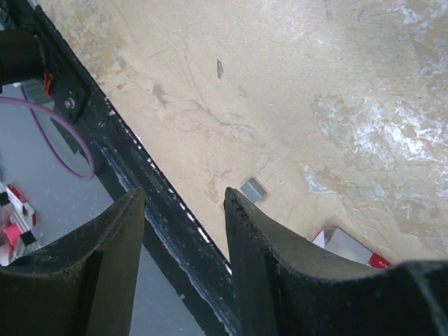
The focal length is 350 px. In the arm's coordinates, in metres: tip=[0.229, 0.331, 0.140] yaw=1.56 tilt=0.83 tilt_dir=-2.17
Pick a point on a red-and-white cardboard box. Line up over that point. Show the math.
Red-and-white cardboard box: pixel (331, 239)
Spot straight below the gripper: (309, 136)
Offset right in the image ≈ 0.027 m
Offset up in the image ≈ -0.074 m
Image right, in the arm's axes = (cos(yaw), sin(yaw)) = (cos(1.56), sin(1.56)) = (0.011, 1.000)
Image up, in the arm's axes = (-sin(yaw), cos(yaw)) = (-1.000, 0.011)
Move = offset right × image right + offset up × image up = 0.027 × (0.011, 1.000) + (-0.074) × (-1.000, 0.011) = (0.074, 0.026) m
New position = tip + move = (0.229, 0.331) + (0.074, 0.026) = (0.303, 0.357) m
Distance to move = √(0.074² + 0.026²) = 0.078 m
Already lined up (within 0.02 m)? 0.078 ≥ 0.02, so no
